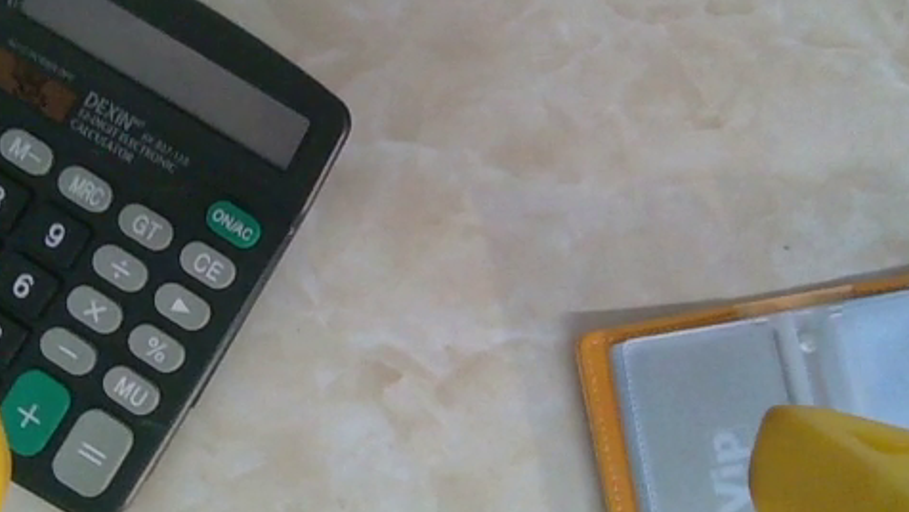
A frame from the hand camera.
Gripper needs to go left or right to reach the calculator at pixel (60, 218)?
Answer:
left
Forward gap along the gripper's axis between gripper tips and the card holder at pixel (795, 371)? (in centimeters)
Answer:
approximately 11.9 centimeters
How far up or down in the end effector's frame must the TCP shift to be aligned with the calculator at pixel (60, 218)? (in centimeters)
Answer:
down by 3.8 centimeters
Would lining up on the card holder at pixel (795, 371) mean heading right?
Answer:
yes
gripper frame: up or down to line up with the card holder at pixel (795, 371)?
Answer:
down
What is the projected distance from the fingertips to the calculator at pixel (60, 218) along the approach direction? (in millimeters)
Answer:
approximately 121 millimeters
